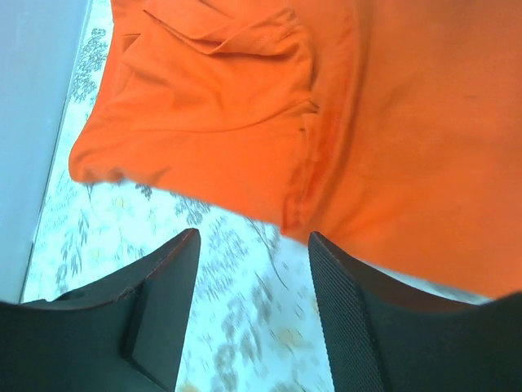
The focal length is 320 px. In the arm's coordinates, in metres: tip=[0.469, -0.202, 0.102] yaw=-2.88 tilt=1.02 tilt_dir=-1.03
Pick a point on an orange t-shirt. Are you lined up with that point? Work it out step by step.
Orange t-shirt: at (360, 122)
Going straight down, the gripper lands at: (291, 234)
Offset right in the image: about 0.044 m
Offset up in the image: about 0.068 m
Image right, in the arm's axes = (cos(yaw), sin(yaw)) = (cos(-2.88), sin(-2.88)) = (-0.966, -0.259)
Image up, in the arm's axes = (-sin(yaw), cos(yaw)) = (0.259, -0.966)
Move = offset right * image right + offset up * image up = 0.044 * (-0.966, -0.259) + 0.068 * (0.259, -0.966) = (-0.025, -0.077) m
New position = tip + move = (0.469, -0.202) + (-0.025, -0.077) = (0.444, -0.279) m
Distance to move = sqrt((-0.025)^2 + (-0.077)^2) = 0.081 m
Lined up (within 0.02 m)? 0.081 >= 0.02, so no
